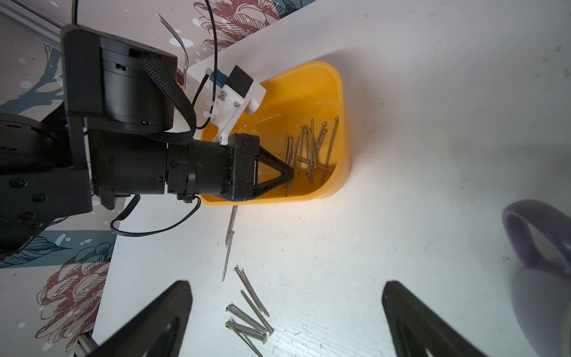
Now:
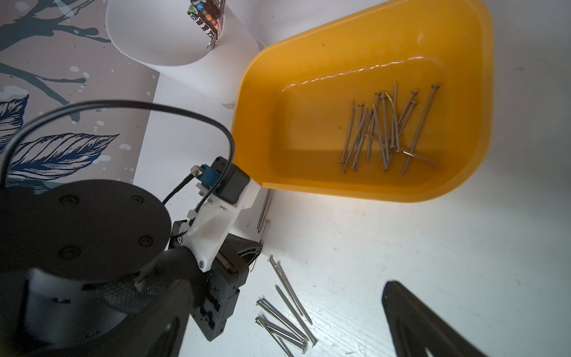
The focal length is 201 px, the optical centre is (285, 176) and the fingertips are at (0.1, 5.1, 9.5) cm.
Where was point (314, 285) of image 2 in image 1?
[269, 283]
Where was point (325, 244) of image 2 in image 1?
[275, 247]
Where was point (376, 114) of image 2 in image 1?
[302, 142]
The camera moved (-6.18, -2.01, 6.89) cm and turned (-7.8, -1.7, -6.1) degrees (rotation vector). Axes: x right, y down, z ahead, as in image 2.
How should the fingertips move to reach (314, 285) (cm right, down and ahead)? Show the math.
Match in image 1: (269, 283)
Lens distortion: small
With the camera's turn undone = (269, 283) rotated by (7.8, 1.7, 6.1) degrees = (267, 248)
Shift in x = 267 - 314 = -47 px
Pixels from centre = 267 - 285 = -18 px
Depth = (focal length * move right - pixels from centre * move ahead) / shift = (201 * (-6.18) - (-18) * 6.89) / (-47) = (-1242.18 - (-124.02)) / (-47) = -1118.16 / (-47) = 23.8 cm
Right of the camera ~ 3.4 cm
Down from the camera ~ 12.0 cm
Offset = (right, down, depth) - fingertips = (3.4, 12.0, 23.8) - (0.1, 5.1, 9.5) = (3.3, 6.9, 14.3) cm
Between the fingers? no
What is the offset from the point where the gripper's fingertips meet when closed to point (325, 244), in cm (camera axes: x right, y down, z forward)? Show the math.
Match in image 1: (275, 247)
Lens distortion: small
With the camera's turn undone = (275, 247) rotated by (7.8, 1.7, 6.1) degrees = (275, 216)
Shift in x = 275 - 325 = -50 px
Pixels from centre = 275 - 285 = -10 px
Depth = (focal length * move right - pixels from centre * move ahead) / shift = (201 * (-6.18) - (-10) * 6.89) / (-50) = (-1242.18 - (-68.9)) / (-50) = -1173.28 / (-50) = 23.5 cm
Right of the camera ~ 4.7 cm
Down from the camera ~ 7.4 cm
Offset = (right, down, depth) - fingertips = (4.7, 7.4, 23.5) - (0.1, 5.1, 9.5) = (4.6, 2.3, 14.0) cm
Between the fingers? no
